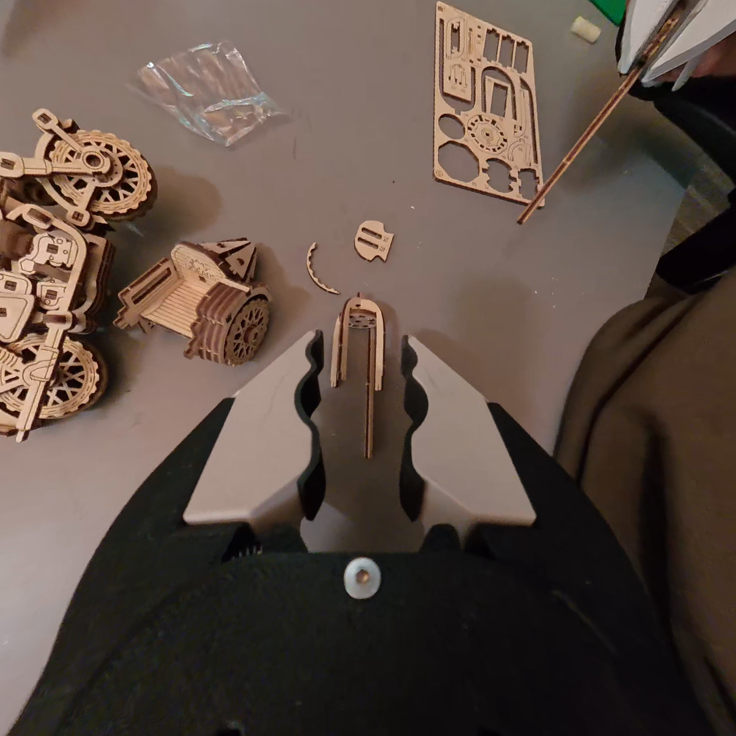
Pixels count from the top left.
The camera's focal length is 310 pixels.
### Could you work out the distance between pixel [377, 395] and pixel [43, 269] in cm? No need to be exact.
14cm

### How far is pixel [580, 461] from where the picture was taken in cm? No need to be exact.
18cm

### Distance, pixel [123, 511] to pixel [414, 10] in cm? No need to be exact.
37cm

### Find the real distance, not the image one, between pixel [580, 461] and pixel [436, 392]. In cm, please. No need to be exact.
14cm

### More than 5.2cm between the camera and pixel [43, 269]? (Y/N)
Y

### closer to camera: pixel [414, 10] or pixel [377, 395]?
pixel [377, 395]

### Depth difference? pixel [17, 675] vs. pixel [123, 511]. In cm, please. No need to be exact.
5cm

